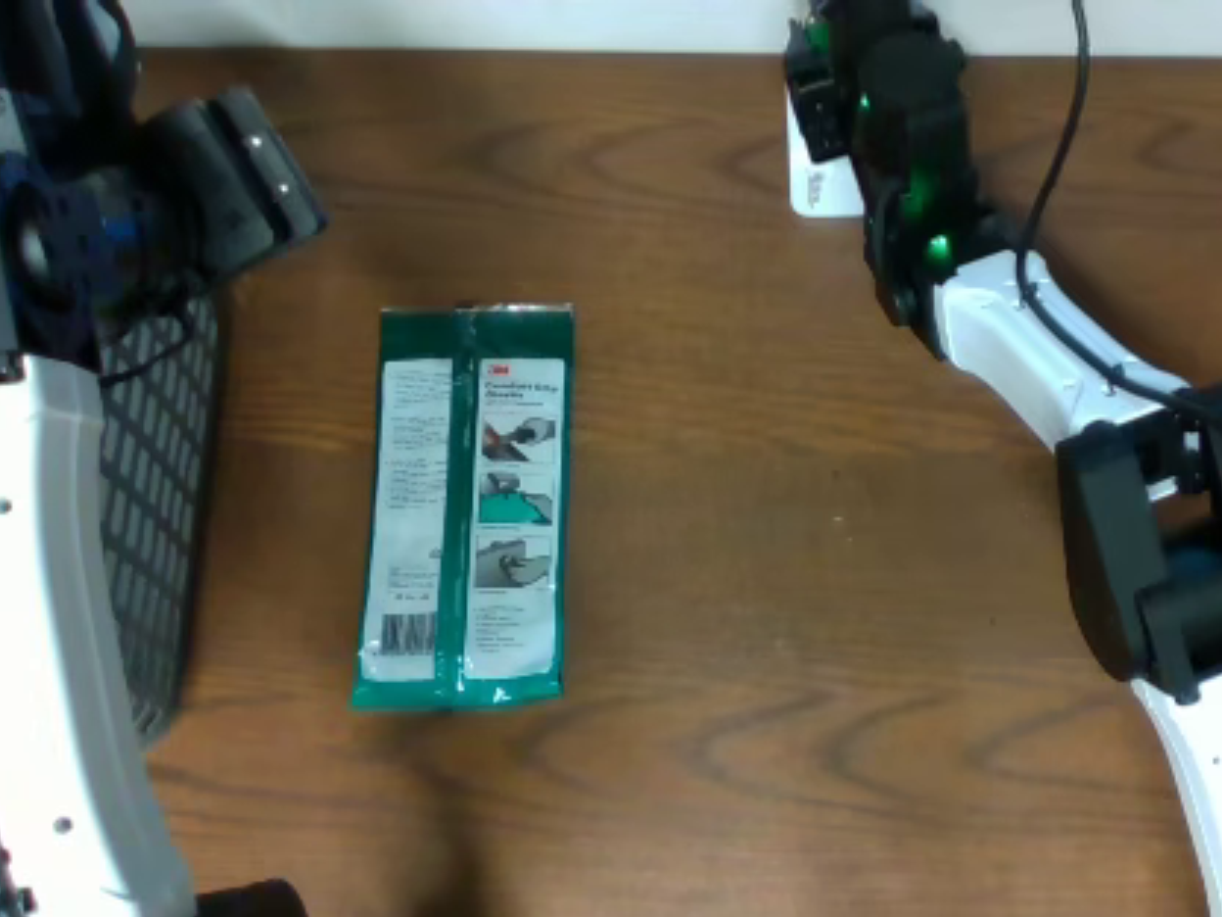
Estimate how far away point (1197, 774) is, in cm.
65.3
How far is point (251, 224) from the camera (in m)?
0.554
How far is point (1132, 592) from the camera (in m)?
0.613
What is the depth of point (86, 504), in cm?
42.0
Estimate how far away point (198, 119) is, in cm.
54.1
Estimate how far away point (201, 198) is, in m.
0.550
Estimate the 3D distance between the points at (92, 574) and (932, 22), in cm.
64.4
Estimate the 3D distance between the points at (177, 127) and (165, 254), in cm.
6.0
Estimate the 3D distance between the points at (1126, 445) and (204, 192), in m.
0.410
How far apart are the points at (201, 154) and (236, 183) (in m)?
0.017
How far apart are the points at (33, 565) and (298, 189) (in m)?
0.240
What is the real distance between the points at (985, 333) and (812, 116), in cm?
23.9
